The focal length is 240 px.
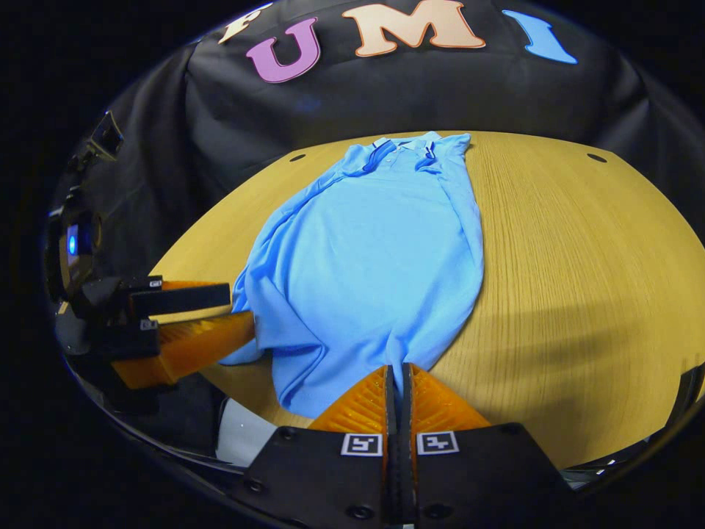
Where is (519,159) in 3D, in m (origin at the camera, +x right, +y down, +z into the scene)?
(0.294, -0.229, 0.311)

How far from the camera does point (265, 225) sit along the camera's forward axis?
1.099 ft

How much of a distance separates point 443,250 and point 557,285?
11.2 centimetres

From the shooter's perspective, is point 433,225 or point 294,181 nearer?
point 433,225

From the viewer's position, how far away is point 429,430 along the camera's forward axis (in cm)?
6.8

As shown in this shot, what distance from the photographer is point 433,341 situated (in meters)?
0.145

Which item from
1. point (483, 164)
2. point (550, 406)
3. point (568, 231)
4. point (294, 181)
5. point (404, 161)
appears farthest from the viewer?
point (294, 181)

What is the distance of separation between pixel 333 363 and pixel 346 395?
0.185 feet

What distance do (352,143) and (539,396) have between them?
0.749m

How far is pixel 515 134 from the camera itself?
42.9 centimetres

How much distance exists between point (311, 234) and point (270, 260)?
6.3 cm

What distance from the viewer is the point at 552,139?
0.376 m

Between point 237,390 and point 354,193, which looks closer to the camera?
point 237,390

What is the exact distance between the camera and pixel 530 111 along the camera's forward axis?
0.362 metres

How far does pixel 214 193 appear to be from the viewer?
81.5cm

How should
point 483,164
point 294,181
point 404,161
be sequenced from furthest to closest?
point 294,181 → point 404,161 → point 483,164

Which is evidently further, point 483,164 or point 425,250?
point 483,164

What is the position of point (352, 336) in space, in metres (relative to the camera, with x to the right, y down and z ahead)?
(-0.001, 0.062, 0.172)

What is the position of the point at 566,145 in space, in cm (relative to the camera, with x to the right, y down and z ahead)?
(52.4, -36.9, 33.4)

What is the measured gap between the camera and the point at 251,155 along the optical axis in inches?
27.73

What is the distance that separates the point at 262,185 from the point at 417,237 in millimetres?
501

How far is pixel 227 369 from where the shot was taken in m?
0.190

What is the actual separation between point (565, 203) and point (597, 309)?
0.589ft
